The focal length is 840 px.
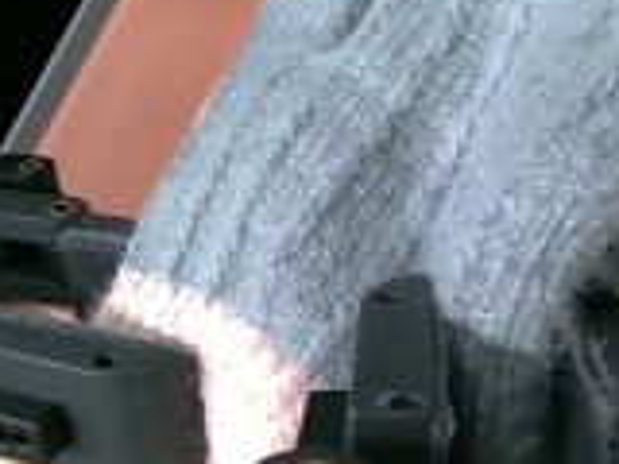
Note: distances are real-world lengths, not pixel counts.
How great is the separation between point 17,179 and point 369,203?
3.76 inches

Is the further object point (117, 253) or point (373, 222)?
point (117, 253)

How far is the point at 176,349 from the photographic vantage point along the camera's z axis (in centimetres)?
12.4

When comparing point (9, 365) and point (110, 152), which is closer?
point (9, 365)

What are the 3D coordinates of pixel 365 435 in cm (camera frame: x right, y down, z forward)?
(0.5, 1.8, 7.1)

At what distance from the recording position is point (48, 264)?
17.3 cm

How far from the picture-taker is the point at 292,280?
0.12 metres

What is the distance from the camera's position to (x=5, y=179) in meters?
0.18

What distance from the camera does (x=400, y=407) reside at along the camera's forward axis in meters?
0.07

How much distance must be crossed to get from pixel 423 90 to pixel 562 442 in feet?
0.17

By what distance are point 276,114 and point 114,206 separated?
0.996 ft

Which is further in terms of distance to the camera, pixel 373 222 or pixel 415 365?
pixel 373 222

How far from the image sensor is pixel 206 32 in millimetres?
413

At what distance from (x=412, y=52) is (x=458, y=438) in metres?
0.06

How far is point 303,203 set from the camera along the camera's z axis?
0.11m

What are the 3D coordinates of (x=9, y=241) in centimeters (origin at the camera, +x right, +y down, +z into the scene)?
(-5.8, 0.2, 17.4)

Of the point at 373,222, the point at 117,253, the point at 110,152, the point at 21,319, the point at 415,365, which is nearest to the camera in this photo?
the point at 415,365

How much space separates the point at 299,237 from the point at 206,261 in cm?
1.5

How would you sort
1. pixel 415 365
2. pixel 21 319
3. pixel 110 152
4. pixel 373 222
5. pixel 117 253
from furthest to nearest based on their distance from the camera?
pixel 110 152
pixel 117 253
pixel 21 319
pixel 373 222
pixel 415 365

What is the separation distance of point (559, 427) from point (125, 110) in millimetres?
343

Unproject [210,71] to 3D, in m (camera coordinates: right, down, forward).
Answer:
(-0.046, -0.077, 0.419)

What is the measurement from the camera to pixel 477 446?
9.2 centimetres

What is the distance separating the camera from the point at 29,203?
0.17m
